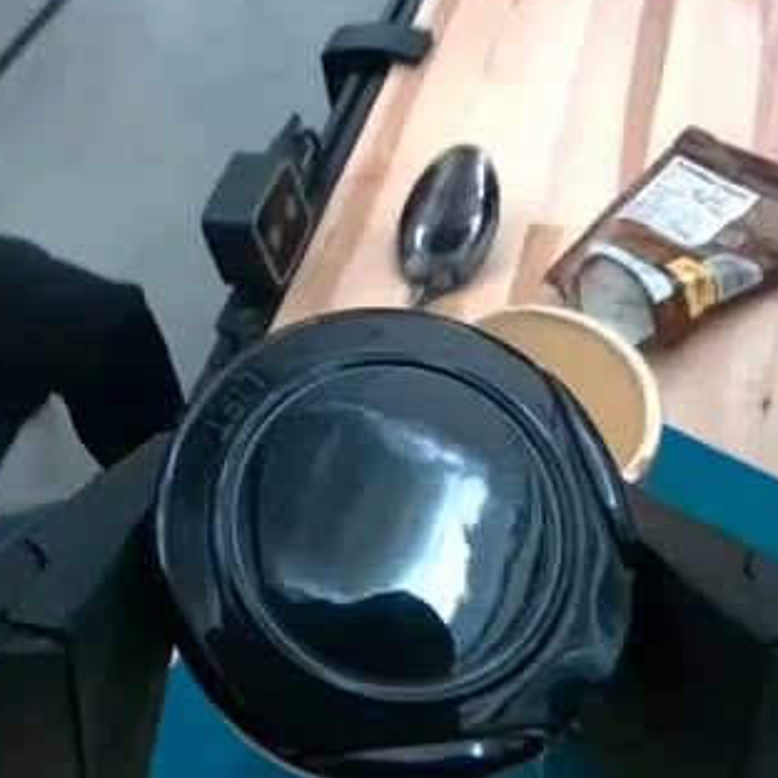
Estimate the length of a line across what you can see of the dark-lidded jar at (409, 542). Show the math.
Real size ≈ 4.4 cm
Endpoints: (155, 542), (629, 542)
Size in the image = 629 − 155 = 474 px
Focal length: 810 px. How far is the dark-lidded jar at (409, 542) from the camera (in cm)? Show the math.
Distance = focal length × real size ÷ size in the image = 810 × 4.4 ÷ 474 = 7.5 cm
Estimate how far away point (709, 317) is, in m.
0.32
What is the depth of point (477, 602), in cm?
7.2
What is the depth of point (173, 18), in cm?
211.7
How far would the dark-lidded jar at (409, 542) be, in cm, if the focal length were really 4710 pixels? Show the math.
Distance = focal length × real size ÷ size in the image = 4710 × 4.4 ÷ 474 = 43.7 cm
